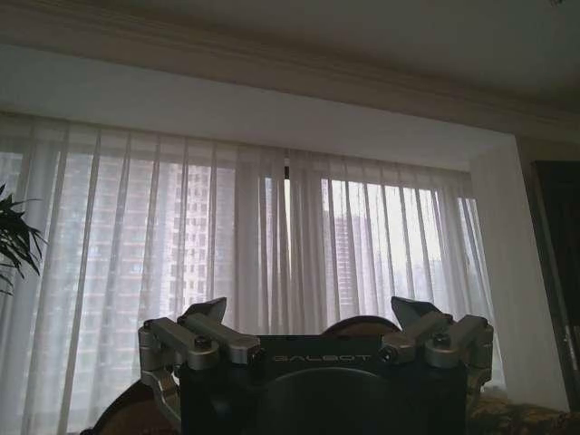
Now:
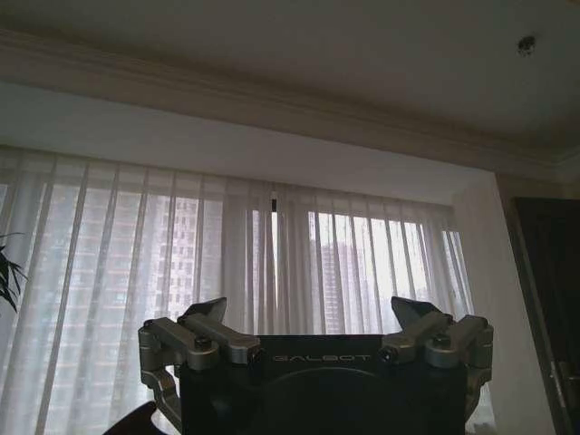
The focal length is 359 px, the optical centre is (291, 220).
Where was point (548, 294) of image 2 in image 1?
[567, 259]
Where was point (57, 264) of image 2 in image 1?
[75, 236]
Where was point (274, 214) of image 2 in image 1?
[286, 182]
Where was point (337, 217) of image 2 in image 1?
[350, 184]
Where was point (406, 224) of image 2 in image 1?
[421, 191]
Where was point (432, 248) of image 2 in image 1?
[447, 217]
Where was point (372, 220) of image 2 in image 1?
[386, 187]
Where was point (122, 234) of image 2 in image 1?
[136, 206]
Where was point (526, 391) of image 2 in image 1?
[540, 355]
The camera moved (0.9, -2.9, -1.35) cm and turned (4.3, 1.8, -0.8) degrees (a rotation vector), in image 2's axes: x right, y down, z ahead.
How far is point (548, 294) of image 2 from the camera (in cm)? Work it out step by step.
Same point in image 1: (567, 259)
Lens distortion: small
Without the rotation = (567, 259) rotated by (-4.3, -1.8, 0.8) degrees = (552, 289)
Shift in y = 289 - 294 = -5 px, too small to triangulate
Depth: about 204.2 cm
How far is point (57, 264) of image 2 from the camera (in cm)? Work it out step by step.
Same point in image 1: (75, 236)
Lens distortion: small
Without the rotation = (75, 236) rotated by (-4.3, -1.8, 0.8) degrees = (58, 261)
Shift in y = 261 - 264 = -3 px, too small to triangulate
Depth: about 209.1 cm
